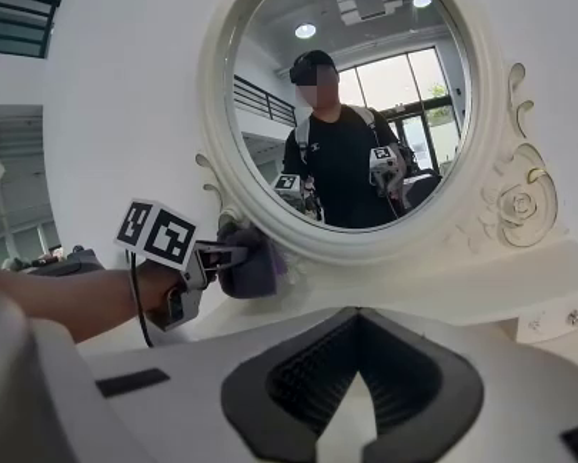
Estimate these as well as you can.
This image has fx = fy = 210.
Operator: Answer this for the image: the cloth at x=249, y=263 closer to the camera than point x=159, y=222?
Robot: No.
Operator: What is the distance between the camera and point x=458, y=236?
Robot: 27.2 cm.
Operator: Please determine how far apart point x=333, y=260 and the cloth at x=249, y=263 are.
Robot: 14.4 cm.
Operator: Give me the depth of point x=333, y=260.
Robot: 36.6 cm.
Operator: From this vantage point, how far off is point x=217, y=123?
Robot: 39.4 cm.
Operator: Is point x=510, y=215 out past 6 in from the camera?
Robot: Yes.
